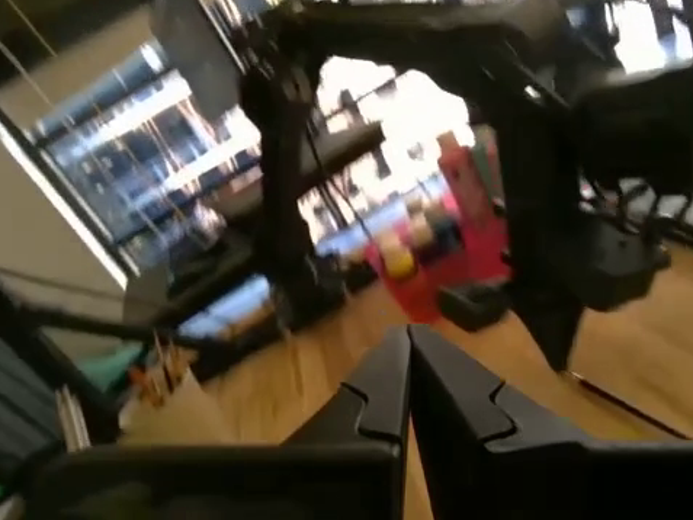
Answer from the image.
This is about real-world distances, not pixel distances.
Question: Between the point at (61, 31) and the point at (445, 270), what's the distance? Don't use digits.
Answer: Three hundred forty-two centimetres.

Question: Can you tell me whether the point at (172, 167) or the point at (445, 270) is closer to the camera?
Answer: The point at (445, 270).

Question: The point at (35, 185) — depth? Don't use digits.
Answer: Three hundred eighteen centimetres.

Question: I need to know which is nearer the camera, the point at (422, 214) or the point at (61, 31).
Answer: The point at (422, 214).

